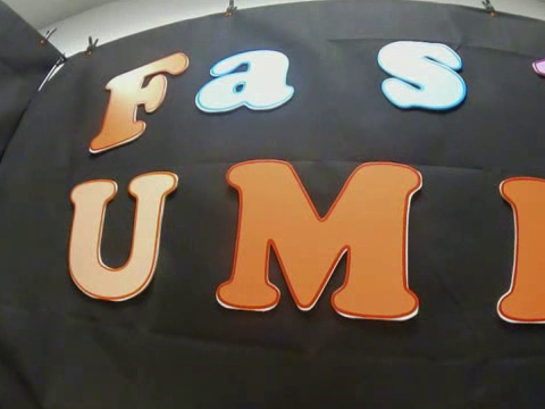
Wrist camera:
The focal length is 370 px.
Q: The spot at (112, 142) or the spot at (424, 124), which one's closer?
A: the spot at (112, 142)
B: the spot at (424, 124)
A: B
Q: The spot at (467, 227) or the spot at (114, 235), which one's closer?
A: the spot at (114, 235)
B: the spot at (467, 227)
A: B
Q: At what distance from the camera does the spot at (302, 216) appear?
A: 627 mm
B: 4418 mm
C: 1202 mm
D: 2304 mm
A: A
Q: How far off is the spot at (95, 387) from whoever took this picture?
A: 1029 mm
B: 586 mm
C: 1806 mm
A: B
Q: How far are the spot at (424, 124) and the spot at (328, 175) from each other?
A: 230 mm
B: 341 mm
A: A
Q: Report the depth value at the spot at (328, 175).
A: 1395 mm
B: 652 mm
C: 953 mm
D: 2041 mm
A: B
